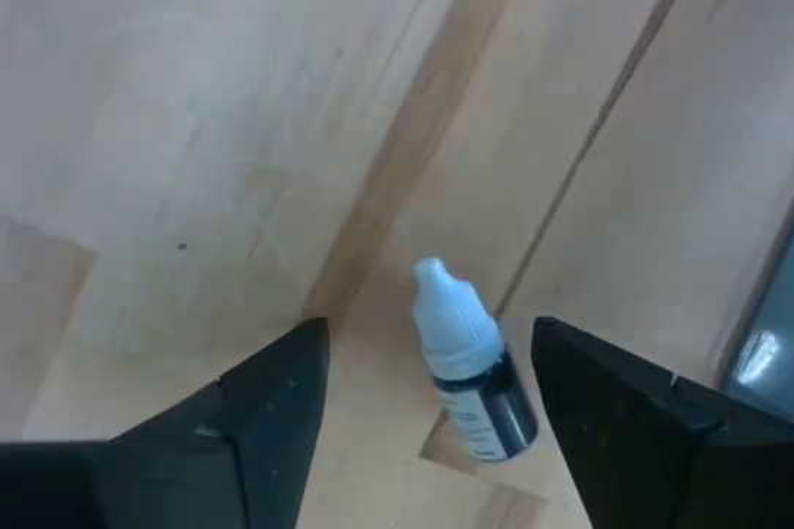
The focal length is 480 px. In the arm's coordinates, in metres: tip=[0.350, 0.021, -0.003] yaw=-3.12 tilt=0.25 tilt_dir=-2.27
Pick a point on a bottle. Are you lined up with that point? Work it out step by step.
Bottle: pixel (471, 365)
Where the gripper would land: (442, 345)
Gap right in the image ≈ 0.004 m
Gap up in the image ≈ -0.002 m
Image right, in the arm's axes = (cos(yaw), sin(yaw)) = (cos(-3.12), sin(-3.12)) = (-1.000, -0.022)
Image up, in the arm's axes = (-sin(yaw), cos(yaw)) = (0.022, -1.000)
Move = gap right · image right + gap up · image up = 0.004 · (-1.000, -0.022) + (-0.002) · (0.022, -1.000) = (-0.004, 0.002) m
Goal = tip + move = (0.350, 0.021) + (-0.004, 0.002) = (0.346, 0.023) m
Distance to move = √((-0.004)² + 0.002²) = 0.004 m
Lined up (within 0.02 m)? 0.004 < 0.02, so yes
